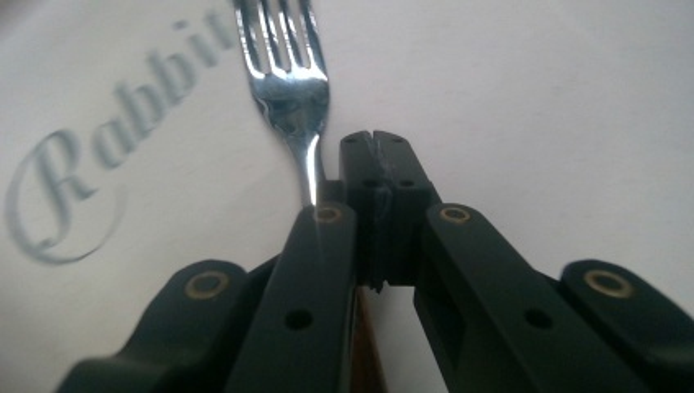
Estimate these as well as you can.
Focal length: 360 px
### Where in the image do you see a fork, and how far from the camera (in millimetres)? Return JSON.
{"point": [285, 77], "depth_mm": 111}

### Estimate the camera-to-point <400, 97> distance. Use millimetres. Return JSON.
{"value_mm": 114}

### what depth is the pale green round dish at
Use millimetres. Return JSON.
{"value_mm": null}

